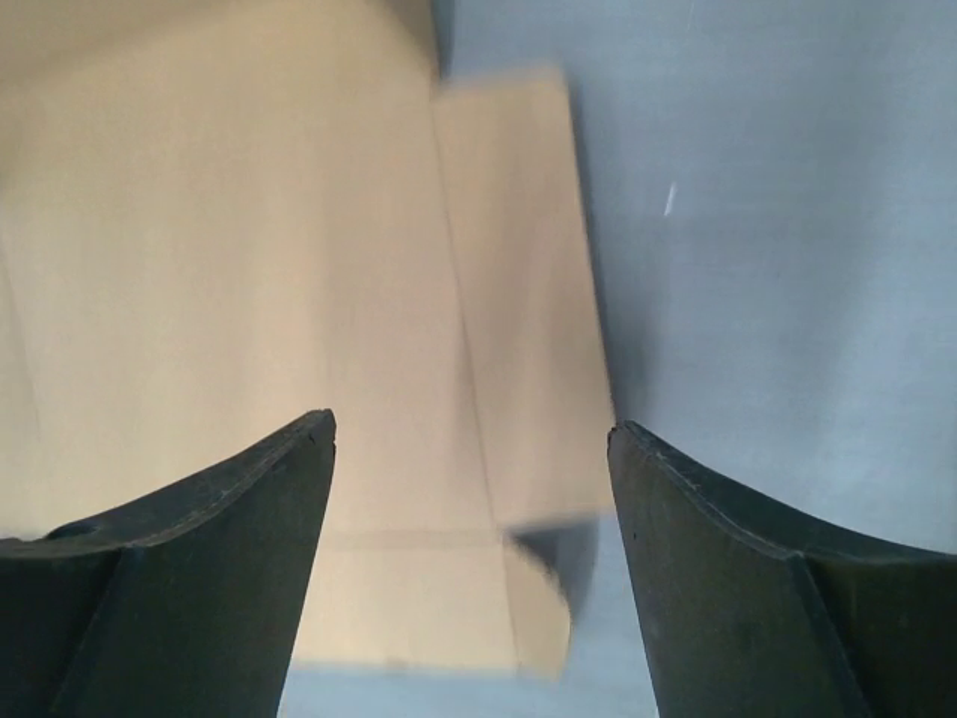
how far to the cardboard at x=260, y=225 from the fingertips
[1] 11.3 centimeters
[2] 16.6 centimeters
[2]
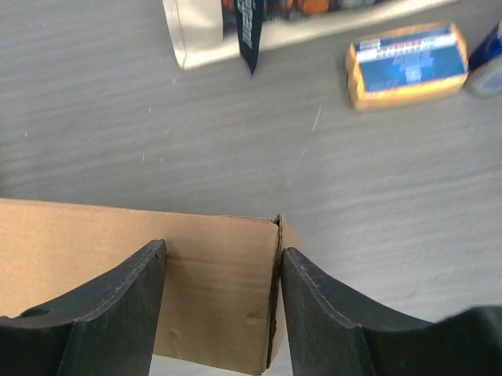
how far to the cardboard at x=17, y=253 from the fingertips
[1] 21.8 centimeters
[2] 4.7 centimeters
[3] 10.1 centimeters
[3]
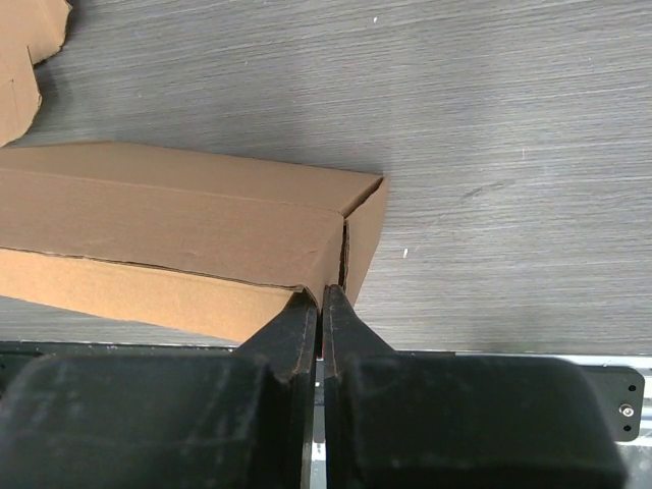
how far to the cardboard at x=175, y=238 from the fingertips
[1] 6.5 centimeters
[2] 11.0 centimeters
[1]
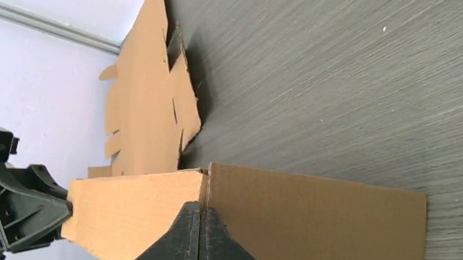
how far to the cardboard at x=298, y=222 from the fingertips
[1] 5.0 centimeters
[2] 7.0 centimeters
[1]
